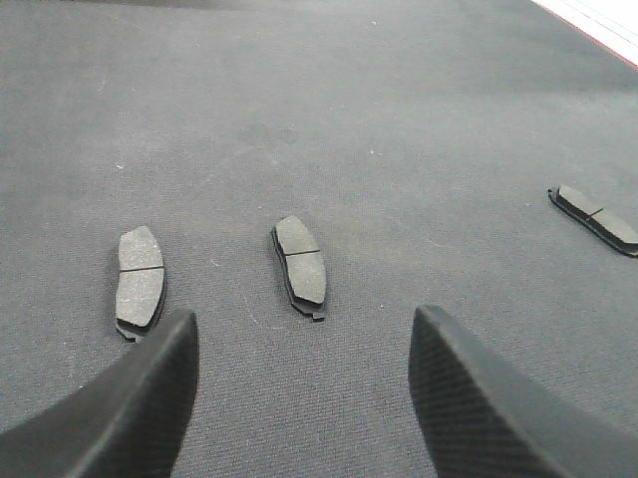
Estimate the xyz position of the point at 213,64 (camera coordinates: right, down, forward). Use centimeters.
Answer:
(-12.9, -21.3, 68.5)

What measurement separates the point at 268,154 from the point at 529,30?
28.45 inches

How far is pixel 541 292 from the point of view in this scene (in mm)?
445

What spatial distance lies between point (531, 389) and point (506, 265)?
405 mm

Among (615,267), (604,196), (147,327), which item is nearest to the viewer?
(147,327)

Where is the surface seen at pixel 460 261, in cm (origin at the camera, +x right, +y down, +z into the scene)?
(14.3, 4.1, 45.9)

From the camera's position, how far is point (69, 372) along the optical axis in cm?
32.9

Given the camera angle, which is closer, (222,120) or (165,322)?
(165,322)

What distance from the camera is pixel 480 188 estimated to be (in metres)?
0.550

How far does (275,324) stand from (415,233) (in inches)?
6.96

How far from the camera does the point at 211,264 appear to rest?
414mm

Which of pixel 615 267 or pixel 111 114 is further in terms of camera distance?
pixel 111 114

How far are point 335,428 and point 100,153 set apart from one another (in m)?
0.354

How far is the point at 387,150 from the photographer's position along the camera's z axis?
582mm

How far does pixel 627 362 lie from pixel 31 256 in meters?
0.487

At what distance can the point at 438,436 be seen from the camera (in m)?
0.102

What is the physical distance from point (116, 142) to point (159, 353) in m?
0.466

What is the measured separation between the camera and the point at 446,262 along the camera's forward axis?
1.494ft

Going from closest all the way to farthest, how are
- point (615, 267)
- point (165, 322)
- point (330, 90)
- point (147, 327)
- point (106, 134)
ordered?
1. point (165, 322)
2. point (147, 327)
3. point (615, 267)
4. point (106, 134)
5. point (330, 90)

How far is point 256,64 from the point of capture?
705mm

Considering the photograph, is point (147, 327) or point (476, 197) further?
point (476, 197)

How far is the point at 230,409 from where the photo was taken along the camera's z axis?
1.071ft

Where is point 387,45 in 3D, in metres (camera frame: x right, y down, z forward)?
(0.135, -0.289, 0.826)
